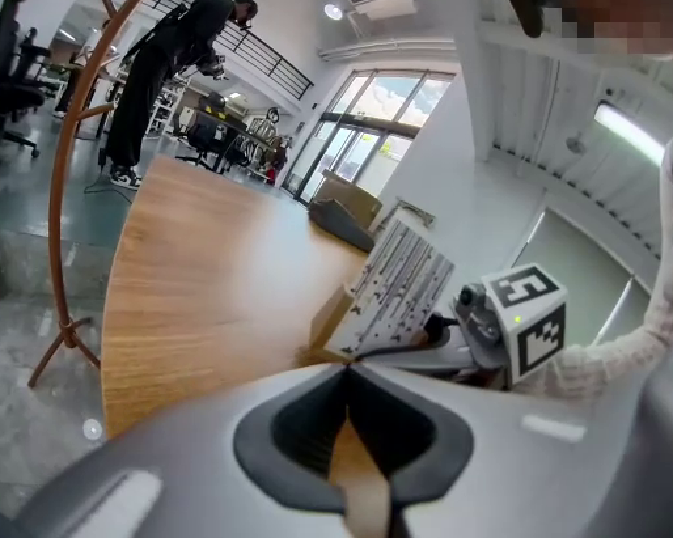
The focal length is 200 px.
3D distance between the point at column 405, row 89 and the point at column 413, row 410 (feet): 18.2
3D distance between the point at column 406, row 343 and the point at column 464, row 149 (feet): 11.9
3D distance between the point at column 491, row 172 and the point at column 407, row 291 (feet): 11.1
far object the point at column 449, row 225 vs the point at column 406, row 343: point at column 449, row 225
distance camera to the point at column 491, row 172 (feet): 7.5
